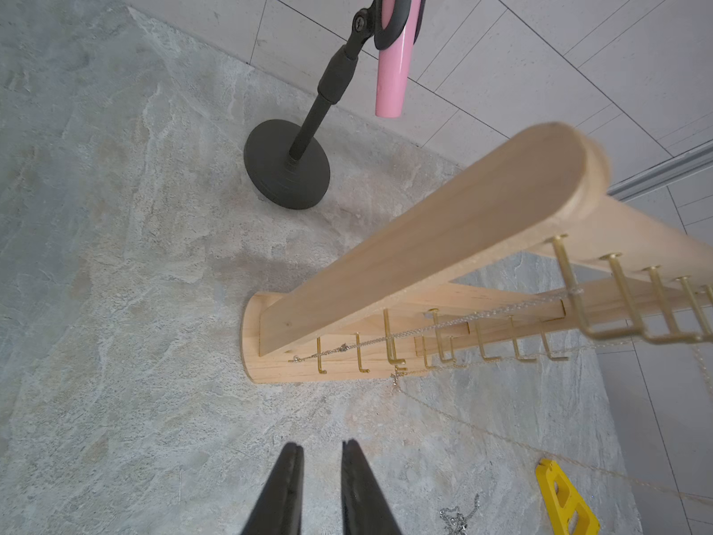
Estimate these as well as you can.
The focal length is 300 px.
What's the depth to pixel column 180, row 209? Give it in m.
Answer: ~0.287 metres
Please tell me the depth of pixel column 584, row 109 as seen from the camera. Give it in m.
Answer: ~0.538 metres
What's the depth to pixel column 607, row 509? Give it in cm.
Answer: ~52.4 centimetres
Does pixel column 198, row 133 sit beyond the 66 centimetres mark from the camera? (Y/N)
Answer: N
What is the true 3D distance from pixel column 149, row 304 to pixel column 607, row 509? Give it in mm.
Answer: ~739 millimetres
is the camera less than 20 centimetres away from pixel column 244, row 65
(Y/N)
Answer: N
